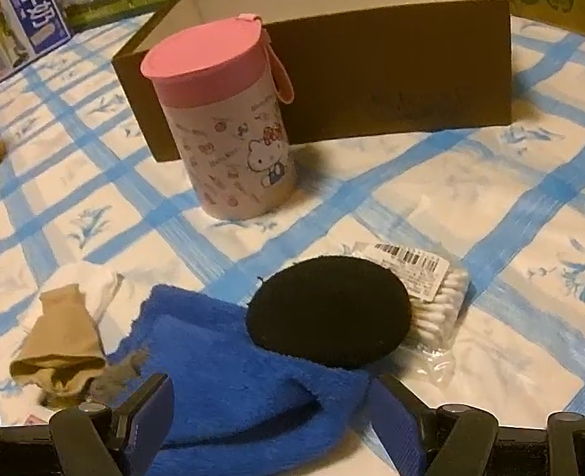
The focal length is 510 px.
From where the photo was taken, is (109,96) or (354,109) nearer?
(354,109)

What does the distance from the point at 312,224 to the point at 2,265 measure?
28.8 centimetres

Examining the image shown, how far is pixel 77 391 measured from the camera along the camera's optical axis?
287 mm

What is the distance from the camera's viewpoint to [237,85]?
0.323m

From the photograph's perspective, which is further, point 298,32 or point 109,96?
point 109,96

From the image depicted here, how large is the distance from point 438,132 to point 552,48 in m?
0.205

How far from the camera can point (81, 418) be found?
0.283 feet

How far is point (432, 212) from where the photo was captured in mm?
341

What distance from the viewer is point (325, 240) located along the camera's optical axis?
13.73 inches

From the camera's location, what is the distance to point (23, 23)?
0.860 m

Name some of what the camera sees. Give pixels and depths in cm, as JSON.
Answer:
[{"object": "open brown box", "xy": [384, 60], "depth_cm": 37.7}, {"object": "folded blue towel", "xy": [232, 391], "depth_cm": 23.2}, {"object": "pink-lidded cup", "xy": [226, 122], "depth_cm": 33.7}]

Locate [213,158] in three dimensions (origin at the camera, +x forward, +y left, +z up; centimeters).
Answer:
(35.5, 5.5, 5.6)

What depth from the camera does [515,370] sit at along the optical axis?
246mm

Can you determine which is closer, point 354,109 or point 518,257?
point 518,257

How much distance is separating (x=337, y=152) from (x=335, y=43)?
92 millimetres

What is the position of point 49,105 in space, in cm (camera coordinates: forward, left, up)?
(68.3, 35.7, 19.9)

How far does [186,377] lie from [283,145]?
0.199 metres

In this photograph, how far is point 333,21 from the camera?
35.9 centimetres
